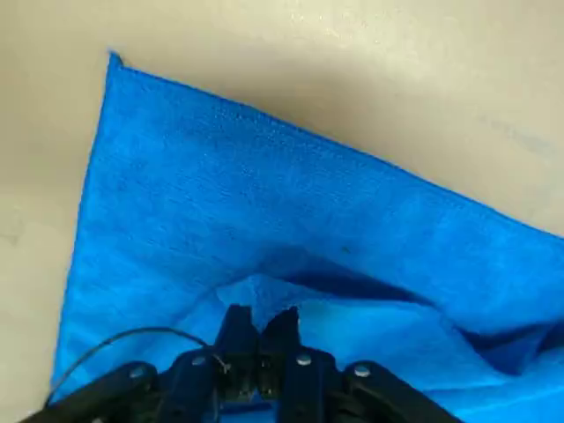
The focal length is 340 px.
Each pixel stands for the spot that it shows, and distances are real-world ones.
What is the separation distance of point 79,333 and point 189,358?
0.180 m

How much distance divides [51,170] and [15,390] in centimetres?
19.7

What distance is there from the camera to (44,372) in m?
0.256

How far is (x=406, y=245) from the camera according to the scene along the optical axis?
0.623ft

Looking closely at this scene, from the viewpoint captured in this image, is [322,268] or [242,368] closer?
[242,368]

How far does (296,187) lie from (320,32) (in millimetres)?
74

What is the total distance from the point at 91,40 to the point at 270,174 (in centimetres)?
10.8

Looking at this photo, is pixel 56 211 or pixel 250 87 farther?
pixel 56 211

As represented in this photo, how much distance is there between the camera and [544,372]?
209 mm

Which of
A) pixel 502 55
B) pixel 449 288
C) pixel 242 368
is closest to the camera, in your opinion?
pixel 242 368

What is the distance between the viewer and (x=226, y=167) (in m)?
0.180

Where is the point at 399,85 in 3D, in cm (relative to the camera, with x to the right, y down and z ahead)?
(5.4, -6.1, 16.0)

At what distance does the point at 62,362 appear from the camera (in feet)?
0.813

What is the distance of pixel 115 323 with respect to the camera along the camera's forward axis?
0.229 meters

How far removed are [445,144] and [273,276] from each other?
0.118 meters

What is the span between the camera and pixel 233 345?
11.2cm

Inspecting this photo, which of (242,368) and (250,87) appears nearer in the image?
(242,368)

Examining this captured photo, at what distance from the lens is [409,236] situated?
0.616ft

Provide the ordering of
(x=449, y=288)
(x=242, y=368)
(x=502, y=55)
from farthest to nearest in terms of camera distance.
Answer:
(x=449, y=288)
(x=502, y=55)
(x=242, y=368)

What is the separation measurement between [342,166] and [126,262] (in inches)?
5.58

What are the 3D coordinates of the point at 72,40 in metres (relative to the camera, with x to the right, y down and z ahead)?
(-0.102, -0.084, 0.163)

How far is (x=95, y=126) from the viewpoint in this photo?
179mm

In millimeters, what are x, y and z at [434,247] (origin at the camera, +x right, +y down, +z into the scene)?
(83, 18, 189)
